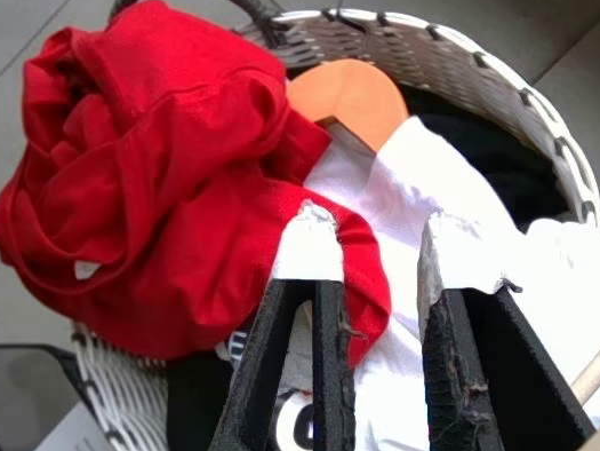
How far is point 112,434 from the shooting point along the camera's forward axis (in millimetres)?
485

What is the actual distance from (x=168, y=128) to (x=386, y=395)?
19.0 centimetres

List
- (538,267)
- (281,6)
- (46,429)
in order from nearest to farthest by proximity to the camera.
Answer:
(538,267), (46,429), (281,6)

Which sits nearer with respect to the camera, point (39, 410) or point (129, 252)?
point (129, 252)

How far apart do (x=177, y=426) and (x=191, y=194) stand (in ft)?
0.550

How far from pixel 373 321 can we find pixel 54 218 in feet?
0.640

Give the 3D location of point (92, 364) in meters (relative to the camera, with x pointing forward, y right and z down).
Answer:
(0.518, -0.143, 0.097)

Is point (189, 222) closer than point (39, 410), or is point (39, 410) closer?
point (189, 222)

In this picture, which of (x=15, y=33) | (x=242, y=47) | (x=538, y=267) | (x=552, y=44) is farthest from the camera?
(x=15, y=33)

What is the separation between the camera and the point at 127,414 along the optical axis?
1.673 feet

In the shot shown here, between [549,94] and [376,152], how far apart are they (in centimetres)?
38.9

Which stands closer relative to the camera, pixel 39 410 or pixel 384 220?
pixel 384 220

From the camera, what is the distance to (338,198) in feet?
1.567

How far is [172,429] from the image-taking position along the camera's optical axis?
501 millimetres

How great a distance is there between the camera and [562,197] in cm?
47.1

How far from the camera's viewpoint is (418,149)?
44.5 centimetres

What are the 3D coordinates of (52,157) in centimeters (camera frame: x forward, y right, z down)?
(46.0, -15.0, -4.1)

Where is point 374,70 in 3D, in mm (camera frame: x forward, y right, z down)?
(478, 48, -98)

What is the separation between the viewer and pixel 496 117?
0.487 metres

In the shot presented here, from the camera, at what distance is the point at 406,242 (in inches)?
17.33

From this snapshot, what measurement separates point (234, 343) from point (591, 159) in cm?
45.9

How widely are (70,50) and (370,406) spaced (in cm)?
28.2

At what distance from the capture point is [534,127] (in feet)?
1.440
